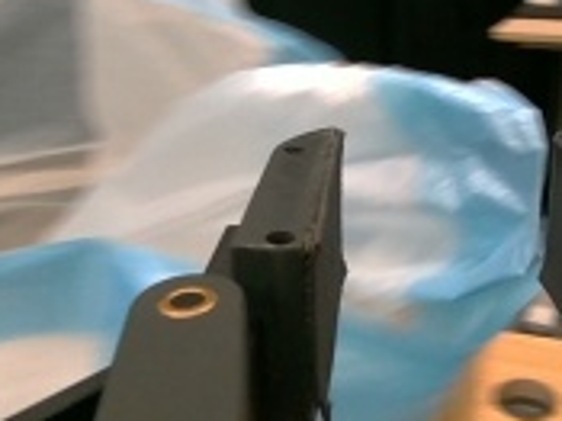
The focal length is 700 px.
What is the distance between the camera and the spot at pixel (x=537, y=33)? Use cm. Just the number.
137.9
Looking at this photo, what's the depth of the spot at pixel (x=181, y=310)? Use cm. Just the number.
7.2
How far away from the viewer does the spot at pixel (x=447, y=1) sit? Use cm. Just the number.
200.8
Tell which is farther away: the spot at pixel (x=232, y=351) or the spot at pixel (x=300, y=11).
spot at pixel (x=300, y=11)
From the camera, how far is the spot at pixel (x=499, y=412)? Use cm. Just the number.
50.6
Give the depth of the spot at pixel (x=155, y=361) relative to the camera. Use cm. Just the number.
6.4
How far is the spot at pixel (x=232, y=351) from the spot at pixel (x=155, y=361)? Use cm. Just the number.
0.7
